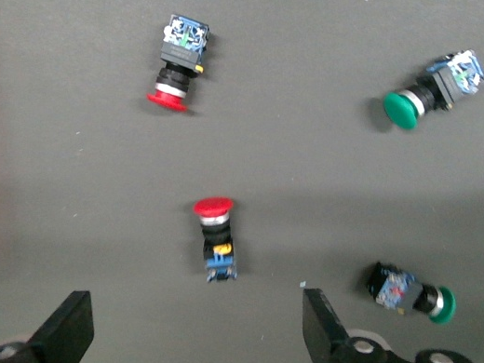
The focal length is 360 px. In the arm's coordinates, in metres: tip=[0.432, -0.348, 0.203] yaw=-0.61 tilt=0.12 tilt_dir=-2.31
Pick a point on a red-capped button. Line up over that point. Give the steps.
Red-capped button: at (215, 206)
Going straight down, the gripper lands at: (214, 198)
Error right in the image ≈ 0.002 m
Error up in the image ≈ -0.005 m
Image right, in the arm's axes = (cos(yaw), sin(yaw)) = (cos(-0.61), sin(-0.61)) = (0.820, -0.573)
Image up, in the arm's axes = (-sin(yaw), cos(yaw)) = (0.573, 0.820)
Move = error right × image right + error up × image up = 0.002 × (0.820, -0.573) + (-0.005) × (0.573, 0.820) = (-0.001, -0.005) m
Goal = tip + move = (0.432, -0.348) + (-0.001, -0.005) = (0.431, -0.353) m
Length of the move = √((-0.001)² + (-0.005)²) = 0.005 m
Lined up already (within 0.02 m)? 0.005 < 0.02, so yes
